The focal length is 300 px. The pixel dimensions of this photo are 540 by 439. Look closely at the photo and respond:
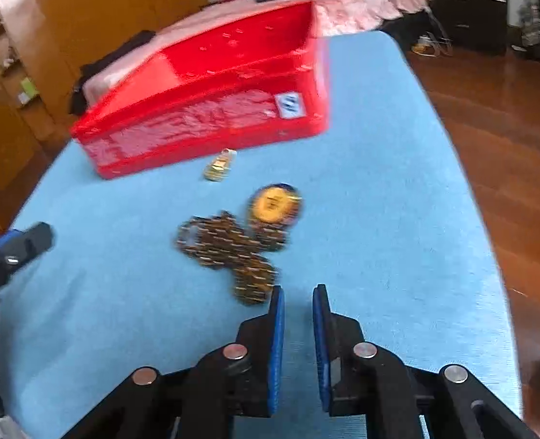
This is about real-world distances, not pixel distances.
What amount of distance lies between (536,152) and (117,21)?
11.923ft

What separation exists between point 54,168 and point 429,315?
54.2 cm

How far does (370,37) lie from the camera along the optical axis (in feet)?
1.17

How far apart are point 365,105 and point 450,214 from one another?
12.9cm

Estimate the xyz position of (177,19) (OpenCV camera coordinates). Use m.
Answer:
(-1.166, -2.372, 2.841)

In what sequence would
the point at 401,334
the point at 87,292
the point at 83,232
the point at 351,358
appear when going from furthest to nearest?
the point at 83,232 → the point at 87,292 → the point at 401,334 → the point at 351,358

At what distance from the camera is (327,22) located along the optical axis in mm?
931

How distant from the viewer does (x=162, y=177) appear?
246 mm

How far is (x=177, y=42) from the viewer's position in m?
0.36

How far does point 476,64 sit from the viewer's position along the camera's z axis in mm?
1180

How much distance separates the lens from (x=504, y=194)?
0.67 metres

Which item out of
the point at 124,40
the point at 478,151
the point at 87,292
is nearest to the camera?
the point at 87,292

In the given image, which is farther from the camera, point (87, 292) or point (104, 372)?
point (87, 292)

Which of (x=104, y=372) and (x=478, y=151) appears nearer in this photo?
(x=104, y=372)

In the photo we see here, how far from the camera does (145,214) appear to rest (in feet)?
0.72

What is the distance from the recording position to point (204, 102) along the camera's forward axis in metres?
0.20

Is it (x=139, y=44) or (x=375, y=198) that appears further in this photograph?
(x=139, y=44)

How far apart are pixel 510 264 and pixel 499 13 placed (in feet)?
5.06

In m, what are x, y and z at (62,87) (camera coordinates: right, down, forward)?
(-2.171, -1.332, 2.278)

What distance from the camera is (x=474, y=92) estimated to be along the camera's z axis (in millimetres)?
1020

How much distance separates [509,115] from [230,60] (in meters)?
1.15

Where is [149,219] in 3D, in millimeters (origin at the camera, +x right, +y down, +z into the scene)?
(-92, 0, 214)

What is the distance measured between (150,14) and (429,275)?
3.71 meters
